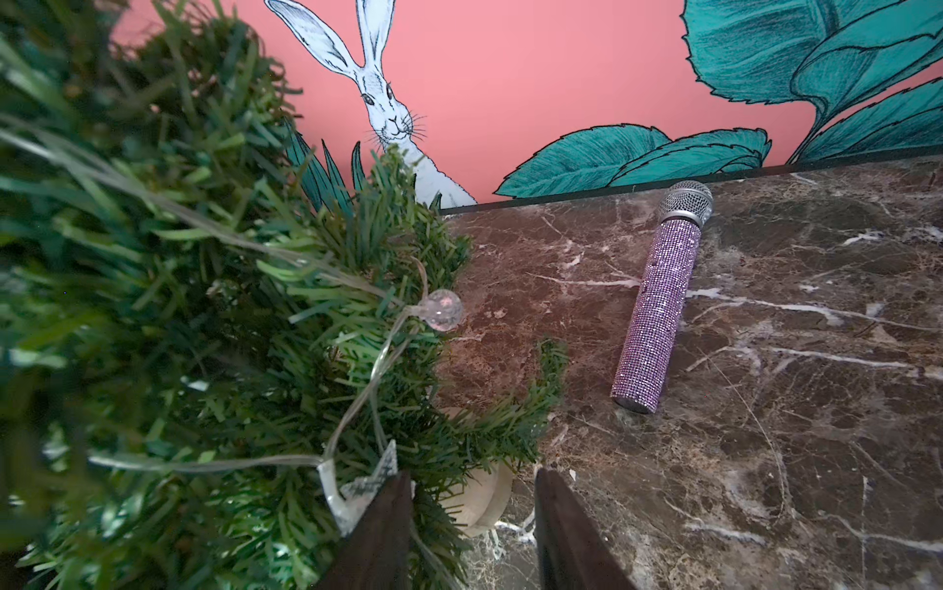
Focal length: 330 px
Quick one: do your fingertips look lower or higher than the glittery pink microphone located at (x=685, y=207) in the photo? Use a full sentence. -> In the photo, the fingertips appear lower than the glittery pink microphone located at (x=685, y=207).
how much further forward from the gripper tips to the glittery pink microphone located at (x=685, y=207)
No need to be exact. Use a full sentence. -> Along the tool axis, the glittery pink microphone located at (x=685, y=207) sits beyond the tool tip by 28 centimetres.
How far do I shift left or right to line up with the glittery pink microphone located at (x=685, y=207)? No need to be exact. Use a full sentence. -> Lining my fingers up with the glittery pink microphone located at (x=685, y=207) takes a sideways move of 22 centimetres right.
